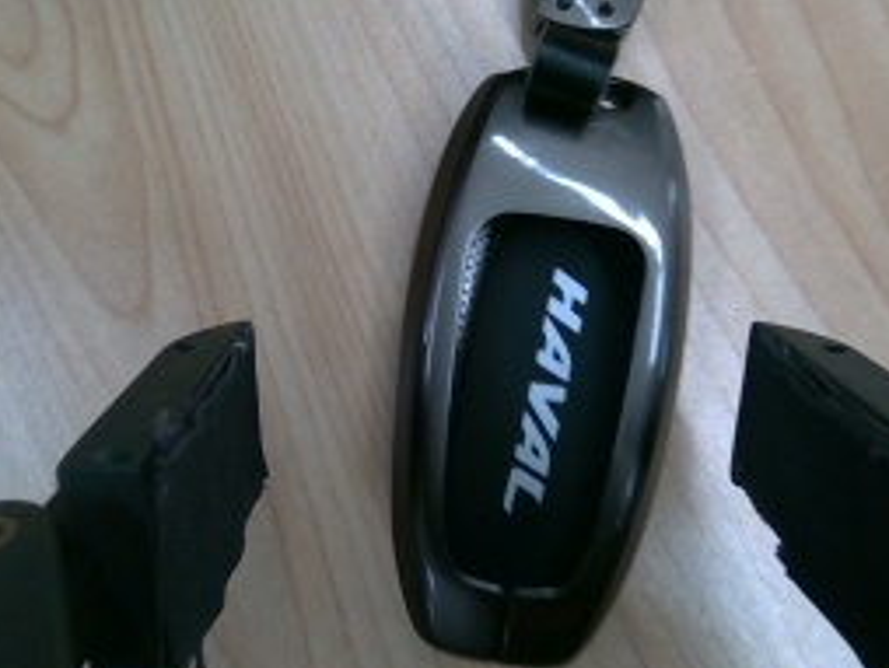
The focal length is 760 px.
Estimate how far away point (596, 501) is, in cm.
10.9
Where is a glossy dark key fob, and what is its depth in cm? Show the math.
Location: (544, 320)
Edge pixels: (493, 655), (575, 126)
Apparent size = sqrt((575 - 493)**2 + (655 - 126)**2) = 535 px
Actual size ~ 7.8 cm
Distance from the camera = focal length * actual size / apparent size = 760 * 7.8 / 535 = 11.1 cm
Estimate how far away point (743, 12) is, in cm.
13.1
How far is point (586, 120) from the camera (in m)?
0.112
